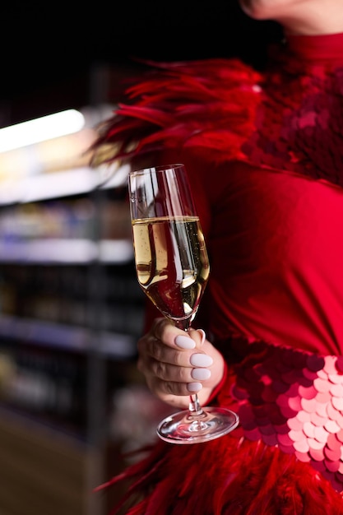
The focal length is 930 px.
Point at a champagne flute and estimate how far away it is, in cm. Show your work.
Pixel: (173, 277)
Edges: (158, 166), (200, 440)
Size in pixels = sqrt((200 - 158)**2 + (440 - 166)**2) = 277 px
Real size ~ 21.3 cm
Distance = focal length * real size / size in pixels = 930 * 21.3 / 277 = 71.5 cm
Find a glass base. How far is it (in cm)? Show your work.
Pixel: (197, 425)
Edges: (157, 432), (238, 419)
Size in pixels = sqrt((238 - 157)**2 + (432 - 419)**2) = 82 px
Real size ~ 6.6 cm
Distance = focal length * real size / size in pixels = 930 * 6.6 / 82 = 74.9 cm
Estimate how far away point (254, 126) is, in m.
0.851
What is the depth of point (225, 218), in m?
0.851
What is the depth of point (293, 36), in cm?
88.7
